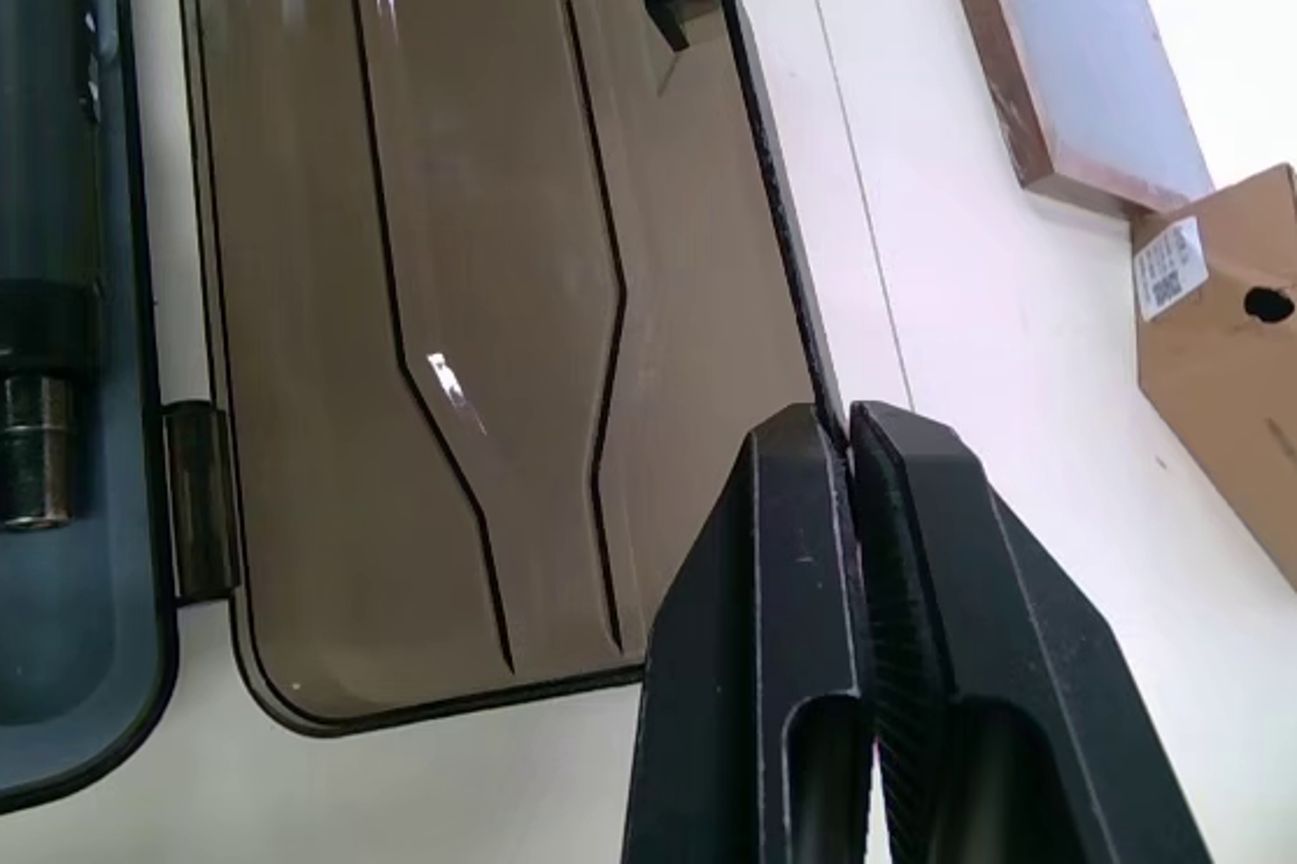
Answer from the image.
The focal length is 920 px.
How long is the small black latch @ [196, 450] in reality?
2.8 centimeters.
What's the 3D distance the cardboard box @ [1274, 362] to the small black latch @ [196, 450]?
42.0 centimeters.
